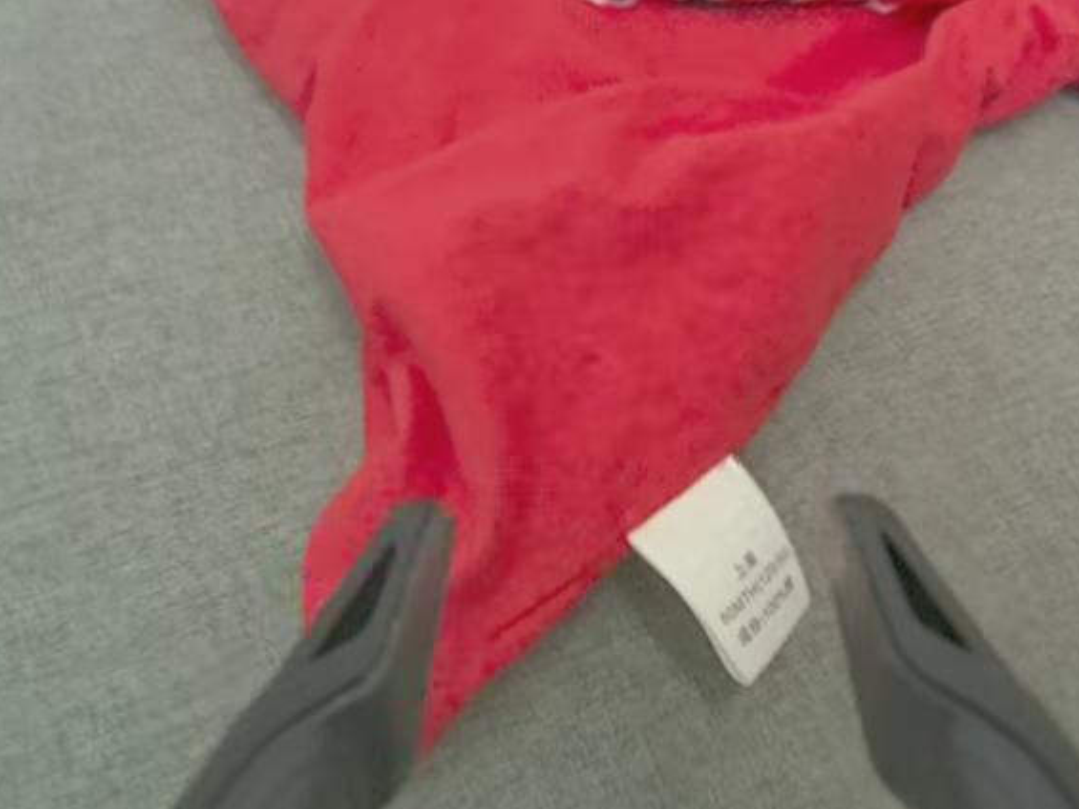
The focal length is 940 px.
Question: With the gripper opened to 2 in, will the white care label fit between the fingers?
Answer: Yes.

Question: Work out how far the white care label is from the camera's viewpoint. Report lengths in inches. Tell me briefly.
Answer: Depth: 6.1 in.

